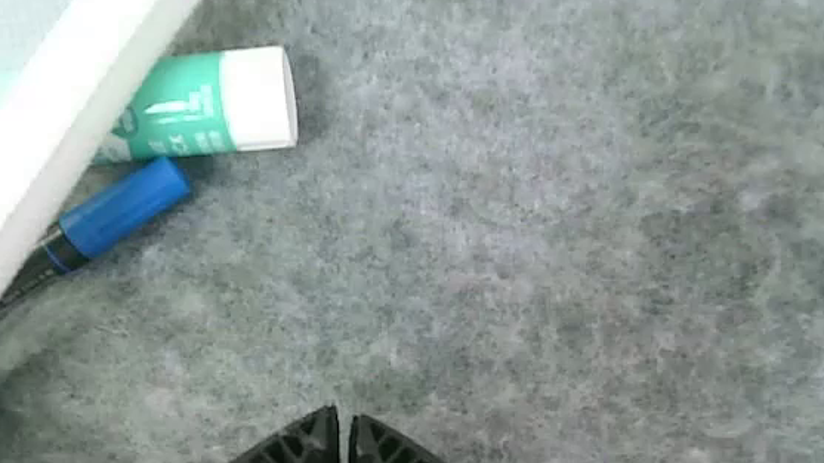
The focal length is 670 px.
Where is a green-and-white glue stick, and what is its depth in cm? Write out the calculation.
Pixel: (201, 102)
Opposite edges: (189, 55), (197, 154)
Size in pixels = √((197 - 189)² + (154 - 55)²) = 99 px
Physical size ≈ 2.2 cm
Distance from the camera = focal length · physical size / size in pixels = 670 · 2.2 / 99 = 14.9 cm
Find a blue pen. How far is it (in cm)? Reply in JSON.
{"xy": [113, 215], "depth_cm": 15.4}
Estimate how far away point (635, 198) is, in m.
0.157
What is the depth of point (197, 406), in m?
0.156
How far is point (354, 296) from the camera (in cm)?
15.7
